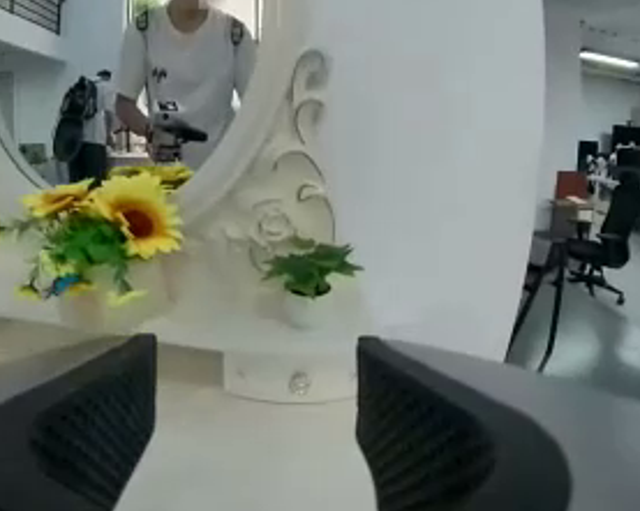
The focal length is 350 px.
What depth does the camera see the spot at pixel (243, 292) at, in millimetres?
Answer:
~466 millimeters
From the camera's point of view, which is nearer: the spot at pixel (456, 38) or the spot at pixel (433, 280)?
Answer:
the spot at pixel (456, 38)
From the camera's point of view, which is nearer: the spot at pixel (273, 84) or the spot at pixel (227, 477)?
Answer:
the spot at pixel (227, 477)
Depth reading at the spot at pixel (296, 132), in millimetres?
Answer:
~413 millimeters
